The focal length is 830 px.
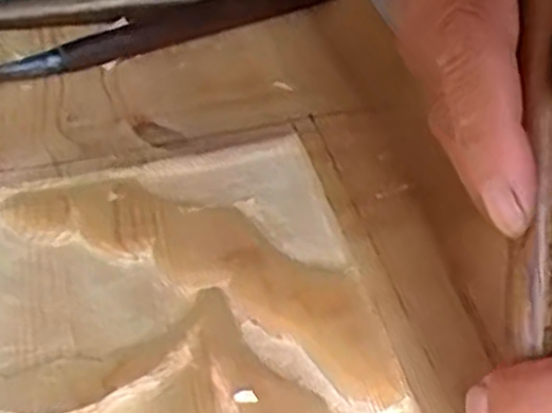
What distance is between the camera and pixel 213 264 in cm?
33.8

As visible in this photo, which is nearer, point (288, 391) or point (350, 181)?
point (288, 391)

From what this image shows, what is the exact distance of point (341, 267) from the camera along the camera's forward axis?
0.34 metres

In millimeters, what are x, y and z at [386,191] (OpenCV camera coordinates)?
(48, -6, 362)

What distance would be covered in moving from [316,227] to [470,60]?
0.16 m

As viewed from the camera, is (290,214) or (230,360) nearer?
(230,360)

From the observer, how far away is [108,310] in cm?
33.0

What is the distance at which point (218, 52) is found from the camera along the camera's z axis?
1.504ft

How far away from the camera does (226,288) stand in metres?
0.33

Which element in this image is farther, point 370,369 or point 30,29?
point 30,29

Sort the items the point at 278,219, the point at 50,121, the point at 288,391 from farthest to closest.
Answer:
the point at 50,121 → the point at 278,219 → the point at 288,391

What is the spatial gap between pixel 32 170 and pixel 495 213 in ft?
0.81

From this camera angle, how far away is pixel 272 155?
0.40 metres

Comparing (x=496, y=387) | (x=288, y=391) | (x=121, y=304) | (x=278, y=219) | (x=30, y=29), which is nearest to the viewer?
(x=496, y=387)

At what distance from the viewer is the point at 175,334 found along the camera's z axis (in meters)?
0.32

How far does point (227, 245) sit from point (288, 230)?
29 mm

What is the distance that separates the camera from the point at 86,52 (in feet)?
1.46

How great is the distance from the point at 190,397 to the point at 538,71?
16.1 centimetres

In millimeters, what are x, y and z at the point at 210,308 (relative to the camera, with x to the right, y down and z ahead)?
(-25, 40, 324)

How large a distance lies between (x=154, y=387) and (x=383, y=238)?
11.1cm

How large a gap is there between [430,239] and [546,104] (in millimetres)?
133

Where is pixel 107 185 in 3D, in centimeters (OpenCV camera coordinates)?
(-7.6, -0.9, 37.9)

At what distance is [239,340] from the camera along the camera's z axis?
0.31m
